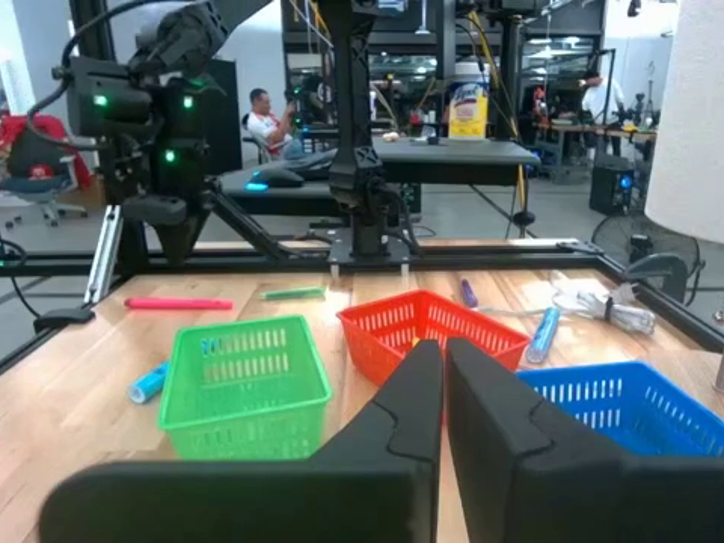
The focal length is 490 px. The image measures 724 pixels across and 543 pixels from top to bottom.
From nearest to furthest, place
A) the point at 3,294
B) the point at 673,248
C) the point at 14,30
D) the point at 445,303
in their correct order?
the point at 445,303, the point at 673,248, the point at 3,294, the point at 14,30

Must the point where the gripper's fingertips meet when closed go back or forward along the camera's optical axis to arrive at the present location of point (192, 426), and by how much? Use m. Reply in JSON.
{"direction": "forward", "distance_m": 0.206}

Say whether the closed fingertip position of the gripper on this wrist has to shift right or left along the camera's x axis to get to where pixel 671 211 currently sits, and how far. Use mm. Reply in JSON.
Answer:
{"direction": "right", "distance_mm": 195}

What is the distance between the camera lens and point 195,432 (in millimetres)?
317

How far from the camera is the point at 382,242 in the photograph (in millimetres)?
775

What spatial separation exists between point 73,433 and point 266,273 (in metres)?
0.389

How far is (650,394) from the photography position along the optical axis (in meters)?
0.352

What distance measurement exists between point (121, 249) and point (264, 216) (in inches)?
16.27

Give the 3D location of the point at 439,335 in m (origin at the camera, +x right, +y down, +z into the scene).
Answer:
(0.082, 0.067, 0.505)

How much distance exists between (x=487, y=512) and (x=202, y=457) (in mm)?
299

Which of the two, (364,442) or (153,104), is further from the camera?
(153,104)

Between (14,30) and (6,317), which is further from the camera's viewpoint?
(14,30)

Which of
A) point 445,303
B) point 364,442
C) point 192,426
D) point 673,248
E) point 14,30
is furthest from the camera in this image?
point 14,30

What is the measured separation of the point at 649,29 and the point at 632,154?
127.8cm

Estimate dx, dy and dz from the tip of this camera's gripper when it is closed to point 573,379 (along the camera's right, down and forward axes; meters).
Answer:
(0.144, 0.063, 0.254)

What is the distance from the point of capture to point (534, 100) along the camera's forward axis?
15.489 ft

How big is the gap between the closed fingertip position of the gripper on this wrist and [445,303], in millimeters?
396

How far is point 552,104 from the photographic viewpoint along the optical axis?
15.676 ft

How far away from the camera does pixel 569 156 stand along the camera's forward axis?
5364 millimetres

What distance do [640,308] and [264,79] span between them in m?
4.776

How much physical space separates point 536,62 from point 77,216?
4.865 m

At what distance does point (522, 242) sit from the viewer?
0.873m

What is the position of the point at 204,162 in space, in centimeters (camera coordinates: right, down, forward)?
(-17.9, -12.5, 57.3)

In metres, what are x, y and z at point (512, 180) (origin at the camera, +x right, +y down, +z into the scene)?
(0.322, -0.195, 1.024)

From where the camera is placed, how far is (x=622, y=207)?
4.963 meters

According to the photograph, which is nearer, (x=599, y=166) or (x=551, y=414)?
(x=551, y=414)

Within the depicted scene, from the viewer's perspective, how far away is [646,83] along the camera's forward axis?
467.8 cm
